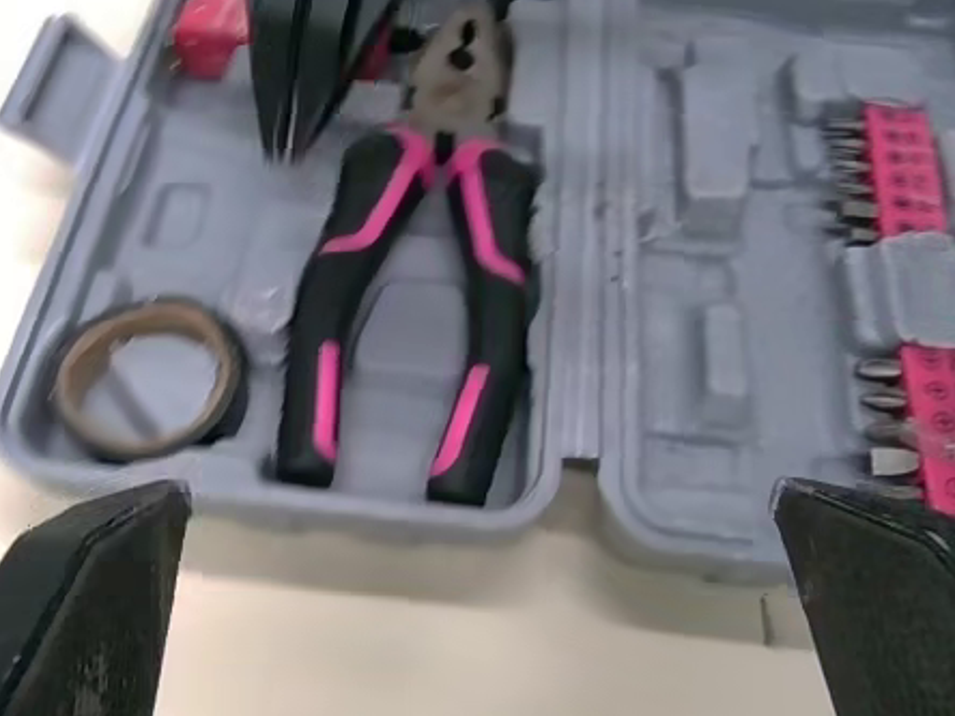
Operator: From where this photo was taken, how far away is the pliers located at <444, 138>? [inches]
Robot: Roughly 8.7 in
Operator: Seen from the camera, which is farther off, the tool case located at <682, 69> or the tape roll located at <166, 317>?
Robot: The tool case
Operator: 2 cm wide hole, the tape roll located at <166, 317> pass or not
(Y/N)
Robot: N
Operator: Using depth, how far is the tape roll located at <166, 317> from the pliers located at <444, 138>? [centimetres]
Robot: Roughly 8.5 cm
